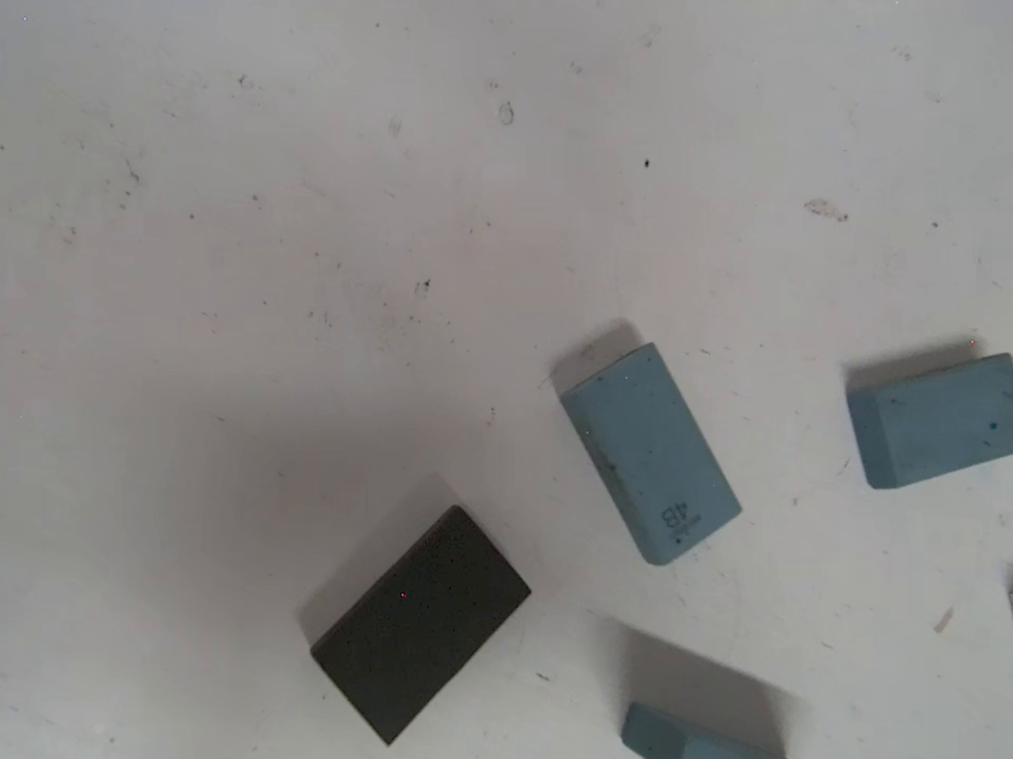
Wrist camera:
Operator: With x increasing to the right across the image, is the x-coordinate of the black eraser at pixel (439, 603) less than that of the blue eraser at pixel (651, 457)?
Robot: yes
Operator: Would pulling the black eraser at pixel (439, 603) toward the blue eraser at pixel (651, 457) mean dragging it to the left in the image?
Robot: no
Operator: A graduated filter darkens the photo progressively toward its top edge. Which of the blue eraser at pixel (651, 457) or the black eraser at pixel (439, 603) gets darkened more?
Robot: the blue eraser
